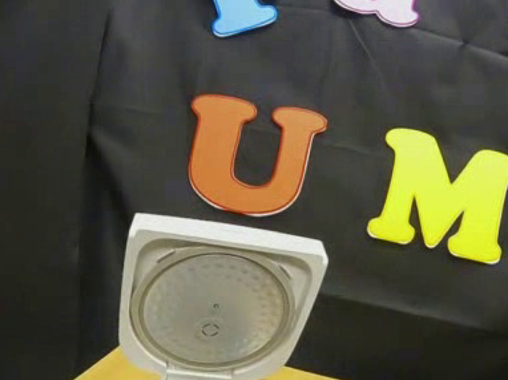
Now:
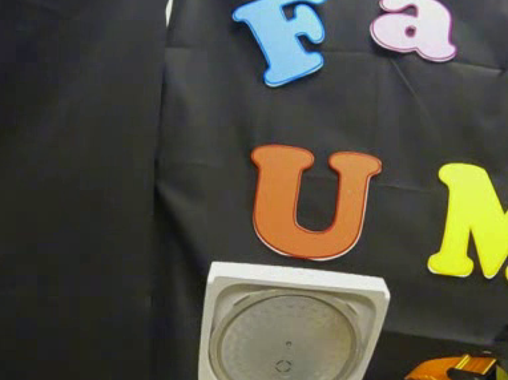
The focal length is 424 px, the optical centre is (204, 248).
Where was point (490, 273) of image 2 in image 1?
[431, 242]
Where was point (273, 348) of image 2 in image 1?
[199, 310]
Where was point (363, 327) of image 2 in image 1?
[298, 292]
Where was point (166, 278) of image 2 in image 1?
[96, 227]
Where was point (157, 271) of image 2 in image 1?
[86, 220]
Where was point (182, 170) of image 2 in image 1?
[117, 119]
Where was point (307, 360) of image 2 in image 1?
[236, 324]
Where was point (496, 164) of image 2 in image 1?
[447, 133]
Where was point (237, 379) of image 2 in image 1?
[160, 341]
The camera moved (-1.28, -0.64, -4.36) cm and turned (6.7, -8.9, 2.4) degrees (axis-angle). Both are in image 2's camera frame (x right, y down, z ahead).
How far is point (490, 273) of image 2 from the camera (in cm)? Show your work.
Same point in image 1: (431, 242)
Lens distortion: too large to triangulate
Depth ≈ 82.0 cm
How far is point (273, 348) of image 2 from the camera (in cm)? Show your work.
Same point in image 1: (199, 310)
Lens distortion: too large to triangulate
Depth ≈ 51.4 cm
